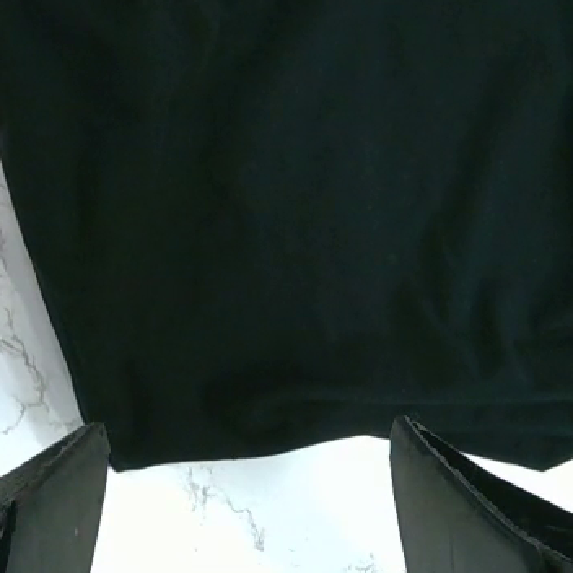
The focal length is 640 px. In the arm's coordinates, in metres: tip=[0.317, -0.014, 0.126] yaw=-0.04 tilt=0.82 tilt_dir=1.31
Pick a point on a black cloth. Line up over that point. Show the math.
Black cloth: pixel (329, 201)
Where the gripper would land: (190, 384)
Gap right in the picture ≈ 0.059 m
Gap up in the picture ≈ 0.073 m
Picture right, in the arm's axes = (cos(yaw), sin(yaw)) = (cos(-0.04), sin(-0.04)) = (0.999, -0.040)
Picture up, in the arm's axes = (-sin(yaw), cos(yaw)) = (0.040, 0.999)
Move = gap right × picture right + gap up × picture up = 0.059 × (0.999, -0.040) + 0.073 × (0.040, 0.999) = (0.062, 0.071) m
Goal = tip + move = (0.317, -0.014) + (0.062, 0.071) = (0.379, 0.057) m
Distance to move = √(0.062² + 0.071²) = 0.094 m
Lined up before moving (within 0.02 m)? 0.094 ≥ 0.02, so no
